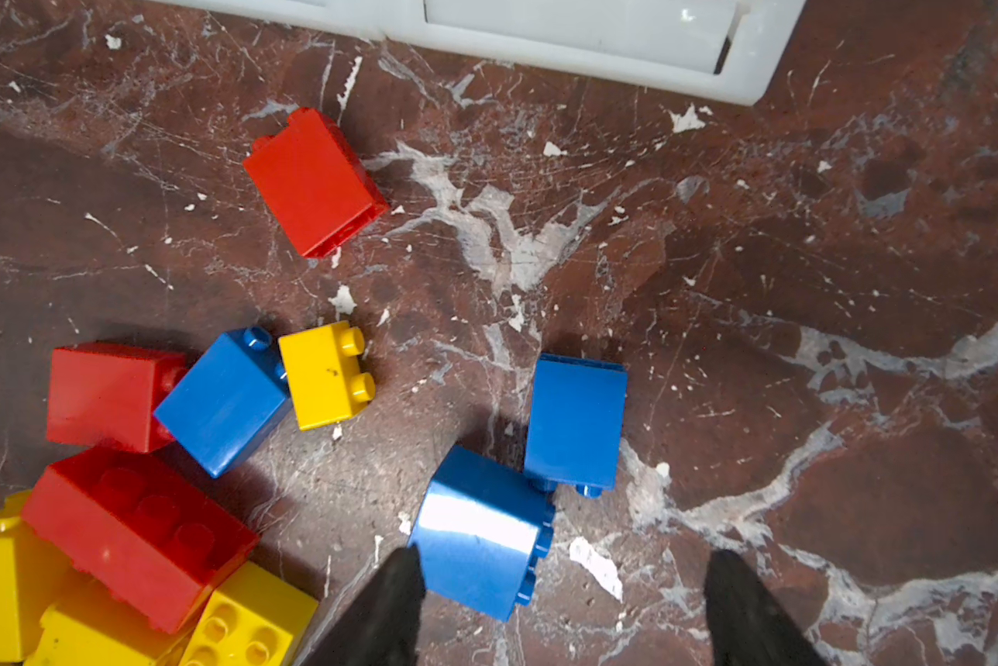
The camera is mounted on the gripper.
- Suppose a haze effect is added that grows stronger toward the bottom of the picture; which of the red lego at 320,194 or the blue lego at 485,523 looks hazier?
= the blue lego
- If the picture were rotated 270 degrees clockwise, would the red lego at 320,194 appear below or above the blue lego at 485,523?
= below
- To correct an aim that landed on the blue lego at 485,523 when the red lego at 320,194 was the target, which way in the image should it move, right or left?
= left
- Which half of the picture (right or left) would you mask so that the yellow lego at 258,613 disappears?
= left
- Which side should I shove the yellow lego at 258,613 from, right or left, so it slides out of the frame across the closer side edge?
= right
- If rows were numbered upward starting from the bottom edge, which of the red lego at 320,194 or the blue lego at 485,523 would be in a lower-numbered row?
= the blue lego
